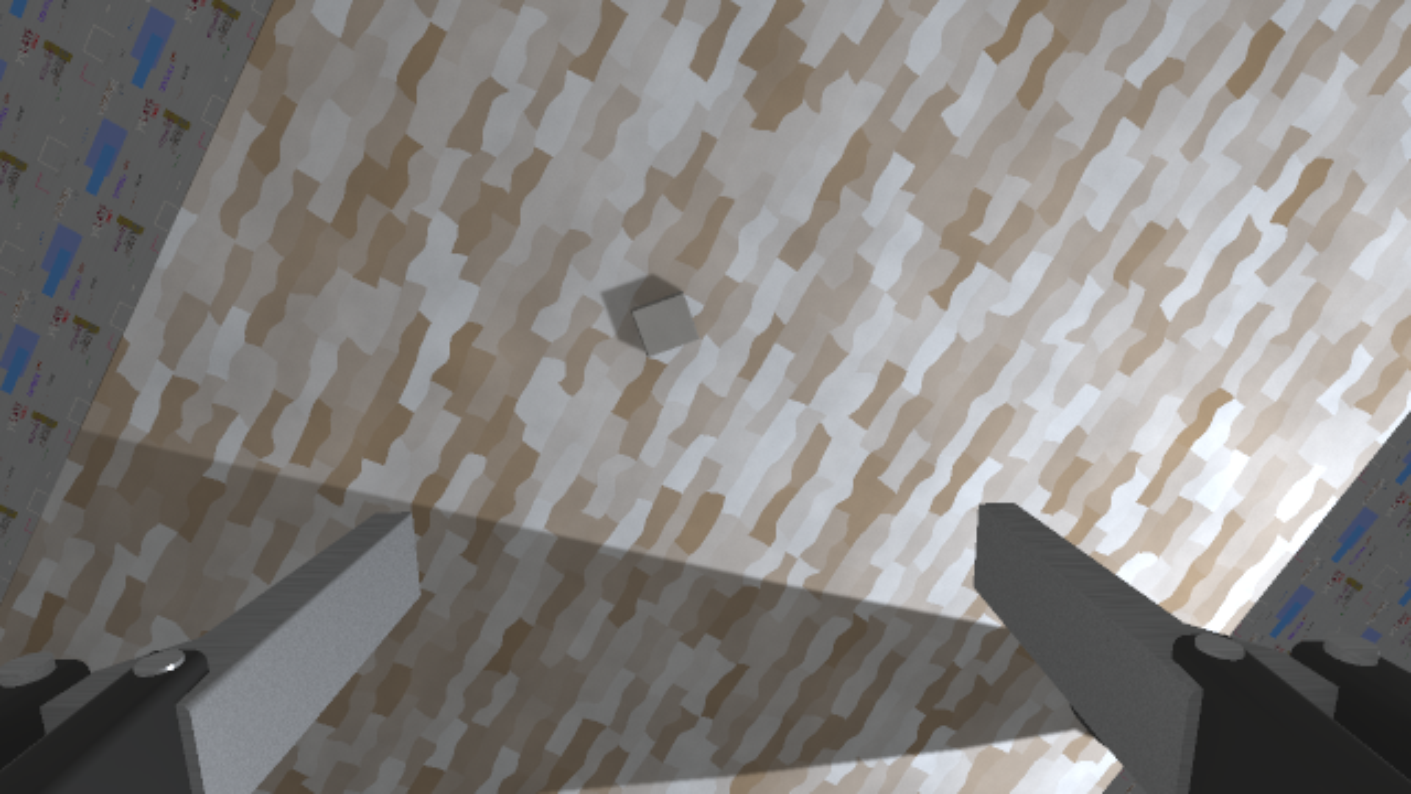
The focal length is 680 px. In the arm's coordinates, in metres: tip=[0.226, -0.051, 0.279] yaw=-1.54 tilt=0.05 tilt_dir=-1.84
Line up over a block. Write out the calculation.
Block: at (664, 323)
Spot straight below the gripper: (678, 347)
Offset right in the picture ≈ -0.008 m
Offset up in the picture ≈ 0.016 m
Picture right, in the arm's axes = (cos(yaw), sin(yaw)) = (cos(-1.54), sin(-1.54)) = (0.031, -1.000)
Picture up, in the arm's axes = (-sin(yaw), cos(yaw)) = (1.000, 0.031)
Move = offset right * picture right + offset up * picture up = -0.008 * (0.031, -1.000) + 0.016 * (1.000, 0.031) = (0.016, 0.008) m
Target = tip + move = (0.226, -0.051) + (0.016, 0.008) = (0.242, -0.043) m
Distance to move = sqrt(0.016^2 + 0.008^2) = 0.018 m
Lined up before moving (within 0.02 m)? 0.018 < 0.02, so yes
